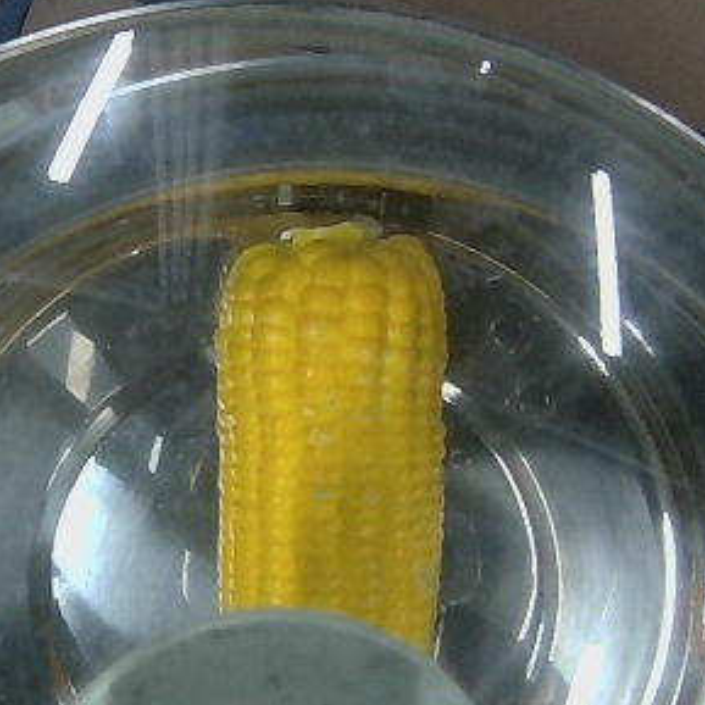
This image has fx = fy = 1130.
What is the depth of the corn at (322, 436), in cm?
23.9
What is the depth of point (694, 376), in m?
0.221
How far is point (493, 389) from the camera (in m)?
0.269
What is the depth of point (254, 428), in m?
0.235
